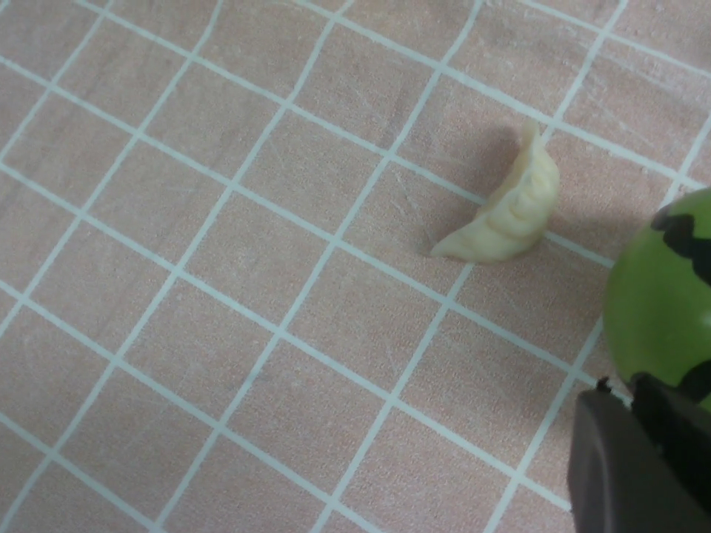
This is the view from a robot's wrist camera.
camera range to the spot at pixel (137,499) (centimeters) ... 23.6
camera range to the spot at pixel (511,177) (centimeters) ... 22.7
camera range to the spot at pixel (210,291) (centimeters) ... 25.4
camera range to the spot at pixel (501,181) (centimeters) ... 24.9
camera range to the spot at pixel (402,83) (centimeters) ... 26.7
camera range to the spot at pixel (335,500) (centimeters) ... 22.6
